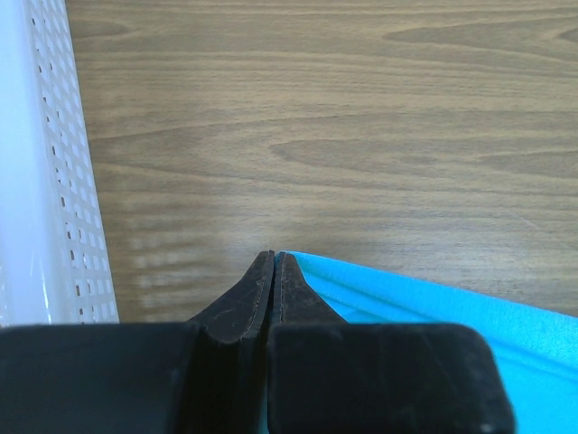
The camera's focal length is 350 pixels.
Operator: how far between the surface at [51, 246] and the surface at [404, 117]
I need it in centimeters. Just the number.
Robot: 17
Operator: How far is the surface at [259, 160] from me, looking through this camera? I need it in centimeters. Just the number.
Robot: 19
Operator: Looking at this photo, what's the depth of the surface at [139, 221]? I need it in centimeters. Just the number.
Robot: 19
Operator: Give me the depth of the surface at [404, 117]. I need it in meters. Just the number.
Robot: 0.19
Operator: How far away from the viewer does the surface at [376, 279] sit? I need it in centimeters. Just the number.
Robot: 18
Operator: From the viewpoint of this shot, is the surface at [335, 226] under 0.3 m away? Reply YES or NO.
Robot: YES
